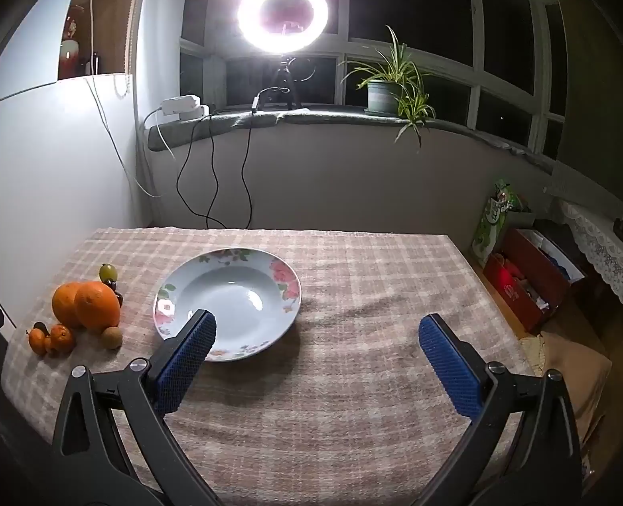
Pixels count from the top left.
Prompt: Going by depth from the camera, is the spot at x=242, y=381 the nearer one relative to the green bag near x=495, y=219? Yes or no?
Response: yes

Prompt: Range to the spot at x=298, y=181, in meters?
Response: Estimated at 0.677 m.

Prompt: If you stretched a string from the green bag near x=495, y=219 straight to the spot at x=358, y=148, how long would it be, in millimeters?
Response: Best guess: 534 mm.

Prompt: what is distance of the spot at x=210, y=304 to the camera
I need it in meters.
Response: I'd estimate 0.288 m.

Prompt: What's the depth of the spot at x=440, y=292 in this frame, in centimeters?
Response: Around 31.7 cm.

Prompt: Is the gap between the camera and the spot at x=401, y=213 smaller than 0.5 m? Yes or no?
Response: no

